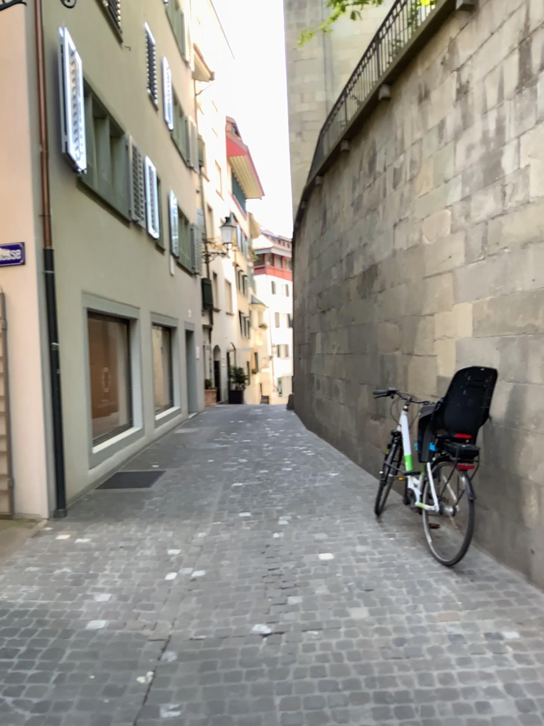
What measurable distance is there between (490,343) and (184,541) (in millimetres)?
2751

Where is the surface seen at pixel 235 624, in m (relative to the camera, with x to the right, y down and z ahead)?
(-0.21, 1.47, 3.33)

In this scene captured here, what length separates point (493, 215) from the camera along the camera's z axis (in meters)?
3.99

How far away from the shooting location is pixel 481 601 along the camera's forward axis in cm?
336

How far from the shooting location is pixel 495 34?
4012 mm

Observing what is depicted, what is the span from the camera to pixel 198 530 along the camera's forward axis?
196 inches

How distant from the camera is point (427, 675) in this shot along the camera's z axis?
8.91 feet

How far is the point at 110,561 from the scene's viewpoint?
14.1 ft

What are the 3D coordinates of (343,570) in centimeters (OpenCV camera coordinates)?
(46, 139, 395)

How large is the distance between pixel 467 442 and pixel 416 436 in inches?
23.8

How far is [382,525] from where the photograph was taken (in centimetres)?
480

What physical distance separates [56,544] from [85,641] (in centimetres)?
156

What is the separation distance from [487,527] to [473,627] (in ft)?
3.67

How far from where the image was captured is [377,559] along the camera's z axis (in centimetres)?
410

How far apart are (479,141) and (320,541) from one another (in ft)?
10.3

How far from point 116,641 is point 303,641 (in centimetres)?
101

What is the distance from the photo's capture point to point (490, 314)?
403 centimetres

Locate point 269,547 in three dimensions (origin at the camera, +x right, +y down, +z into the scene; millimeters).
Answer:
(-30, 1404, 4480)
